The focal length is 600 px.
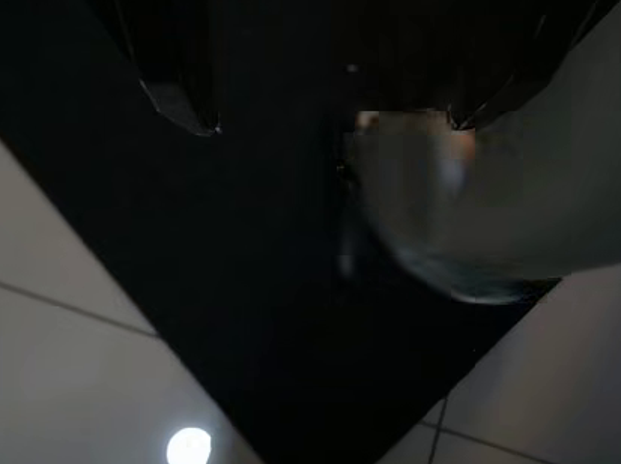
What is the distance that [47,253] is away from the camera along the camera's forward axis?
0.640 meters

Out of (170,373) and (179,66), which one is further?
(170,373)

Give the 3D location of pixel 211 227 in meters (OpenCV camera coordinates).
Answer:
(-0.109, -0.005, 0.639)

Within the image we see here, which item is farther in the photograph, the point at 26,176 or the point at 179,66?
the point at 26,176

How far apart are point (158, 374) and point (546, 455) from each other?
428 mm

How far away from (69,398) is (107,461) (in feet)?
0.253

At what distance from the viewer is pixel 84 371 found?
63.3cm

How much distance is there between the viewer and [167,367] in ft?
2.092

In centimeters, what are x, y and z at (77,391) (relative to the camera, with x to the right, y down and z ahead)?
(-25.1, 17.0, 62.9)

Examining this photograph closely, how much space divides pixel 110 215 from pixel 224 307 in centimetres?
15.9

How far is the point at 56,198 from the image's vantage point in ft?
2.088

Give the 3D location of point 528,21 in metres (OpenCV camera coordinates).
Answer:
(0.030, -0.029, 0.080)

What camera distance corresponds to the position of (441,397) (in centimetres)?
66.0

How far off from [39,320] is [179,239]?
0.179 m

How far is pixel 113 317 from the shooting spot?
2.100 feet

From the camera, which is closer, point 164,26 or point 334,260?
point 164,26

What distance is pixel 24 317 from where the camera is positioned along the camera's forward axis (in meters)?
0.636

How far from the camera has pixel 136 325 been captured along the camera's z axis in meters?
0.640

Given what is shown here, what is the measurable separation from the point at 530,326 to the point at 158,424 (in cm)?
42.2

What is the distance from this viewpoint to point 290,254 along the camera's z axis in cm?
64.6

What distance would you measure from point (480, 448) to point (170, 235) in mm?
407
